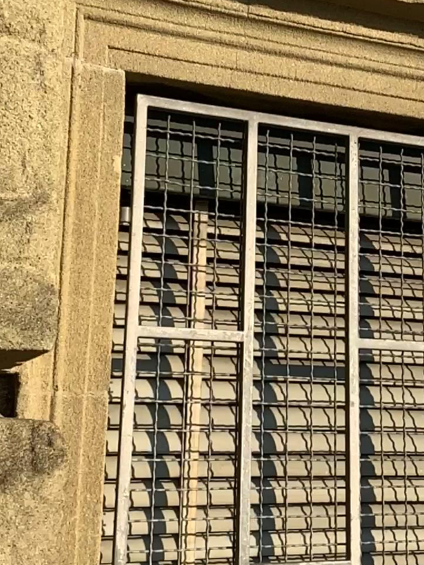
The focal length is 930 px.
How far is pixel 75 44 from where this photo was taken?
4.69ft

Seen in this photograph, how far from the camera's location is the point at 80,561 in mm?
1350

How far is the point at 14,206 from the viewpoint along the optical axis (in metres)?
0.96

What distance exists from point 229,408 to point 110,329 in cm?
28

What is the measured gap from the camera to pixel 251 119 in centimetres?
158

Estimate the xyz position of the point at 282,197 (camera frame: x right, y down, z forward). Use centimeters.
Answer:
(12, -15, 164)

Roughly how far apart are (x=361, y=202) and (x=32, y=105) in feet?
2.66

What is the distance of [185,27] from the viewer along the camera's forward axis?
150 centimetres

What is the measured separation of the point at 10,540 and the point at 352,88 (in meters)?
1.02

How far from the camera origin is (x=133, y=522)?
1538 mm

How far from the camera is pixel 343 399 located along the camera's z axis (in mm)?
1595

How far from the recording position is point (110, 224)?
1453mm

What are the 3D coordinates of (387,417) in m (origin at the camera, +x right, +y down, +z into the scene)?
(0.31, 0.24, 1.66)

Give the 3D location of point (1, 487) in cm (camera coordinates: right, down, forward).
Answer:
(-19, 19, 88)

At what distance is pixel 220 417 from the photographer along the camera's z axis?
1.61m
